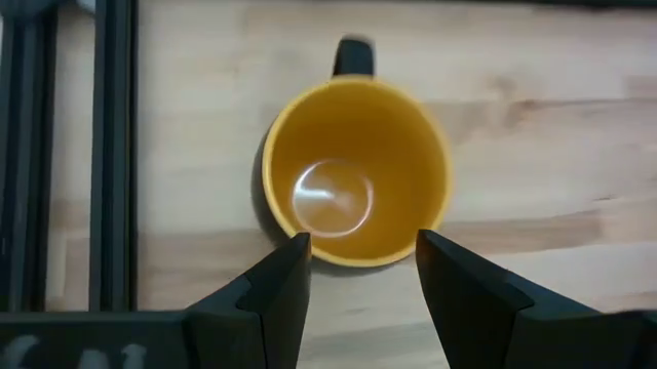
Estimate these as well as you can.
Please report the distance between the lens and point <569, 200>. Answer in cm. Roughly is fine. Point <569, 200> sits about 30 cm away.
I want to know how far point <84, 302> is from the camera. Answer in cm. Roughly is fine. It's about 22 cm away.
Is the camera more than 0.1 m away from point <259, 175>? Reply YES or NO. YES
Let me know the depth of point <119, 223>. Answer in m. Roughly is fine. 0.22 m, roughly.
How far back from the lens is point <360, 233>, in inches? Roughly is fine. Point <360, 233> sits about 10 in away.
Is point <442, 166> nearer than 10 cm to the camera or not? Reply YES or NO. NO
